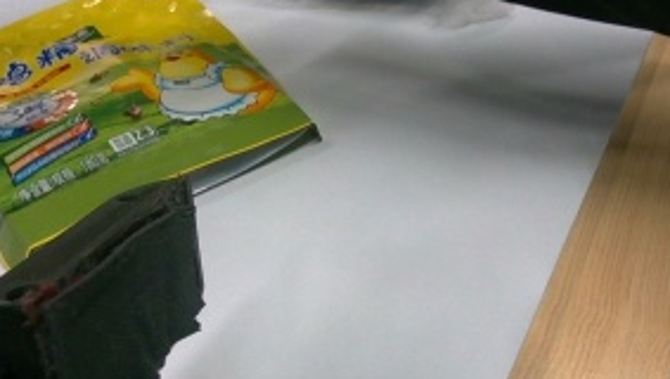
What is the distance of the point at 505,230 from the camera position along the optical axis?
0.207m

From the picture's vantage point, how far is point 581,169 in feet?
0.763

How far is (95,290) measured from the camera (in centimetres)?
6.8

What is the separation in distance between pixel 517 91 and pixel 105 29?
0.799ft

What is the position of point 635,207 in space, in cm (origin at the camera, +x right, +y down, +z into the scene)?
(14.9, 0.9, 23.8)

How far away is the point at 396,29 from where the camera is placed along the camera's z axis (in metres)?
0.346

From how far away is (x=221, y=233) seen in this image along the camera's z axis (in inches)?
8.42

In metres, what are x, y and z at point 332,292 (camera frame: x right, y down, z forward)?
(0.000, 0.037, 0.189)

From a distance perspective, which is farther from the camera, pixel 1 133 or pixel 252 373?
pixel 1 133

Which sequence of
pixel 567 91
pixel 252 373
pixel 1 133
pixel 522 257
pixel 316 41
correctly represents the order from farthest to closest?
1. pixel 316 41
2. pixel 567 91
3. pixel 1 133
4. pixel 522 257
5. pixel 252 373

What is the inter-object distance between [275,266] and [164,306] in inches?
4.60

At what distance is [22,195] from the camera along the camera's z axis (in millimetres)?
212

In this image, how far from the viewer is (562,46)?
32.3 centimetres

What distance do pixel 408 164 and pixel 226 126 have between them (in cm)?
8.5

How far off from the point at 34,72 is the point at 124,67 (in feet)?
0.173

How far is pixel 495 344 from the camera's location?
17.0cm

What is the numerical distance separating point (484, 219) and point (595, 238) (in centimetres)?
5.9

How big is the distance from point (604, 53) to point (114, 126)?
0.946 ft

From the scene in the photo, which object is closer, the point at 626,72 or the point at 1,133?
the point at 1,133

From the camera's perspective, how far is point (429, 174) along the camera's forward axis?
0.768 feet

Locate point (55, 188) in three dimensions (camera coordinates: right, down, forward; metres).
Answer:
(-0.107, -0.001, 0.213)

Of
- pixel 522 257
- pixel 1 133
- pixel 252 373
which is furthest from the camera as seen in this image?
pixel 1 133

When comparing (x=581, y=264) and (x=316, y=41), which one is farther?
(x=316, y=41)
